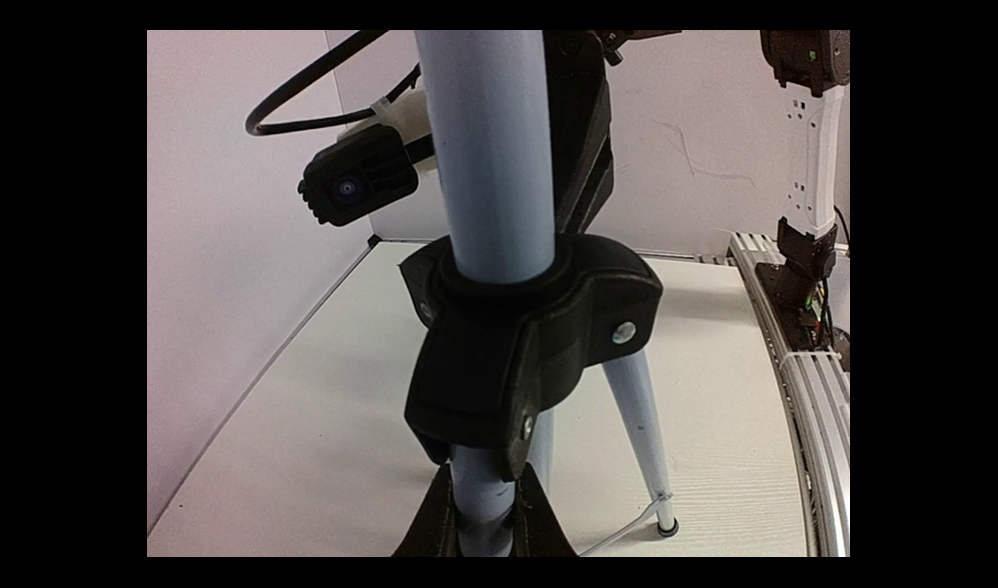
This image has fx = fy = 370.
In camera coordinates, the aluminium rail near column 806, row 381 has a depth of 13.3 in.
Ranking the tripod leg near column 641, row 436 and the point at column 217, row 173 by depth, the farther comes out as the point at column 217, row 173.
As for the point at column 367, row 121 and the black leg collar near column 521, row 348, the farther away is the point at column 367, row 121.
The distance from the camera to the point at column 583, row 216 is 5.1 in.
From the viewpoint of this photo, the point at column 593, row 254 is 3.1 in away.
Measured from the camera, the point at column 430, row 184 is 27.3 in away.
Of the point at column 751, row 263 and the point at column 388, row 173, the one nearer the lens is the point at column 388, row 173.
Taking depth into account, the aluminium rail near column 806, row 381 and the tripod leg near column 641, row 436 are 16.0 in apart.
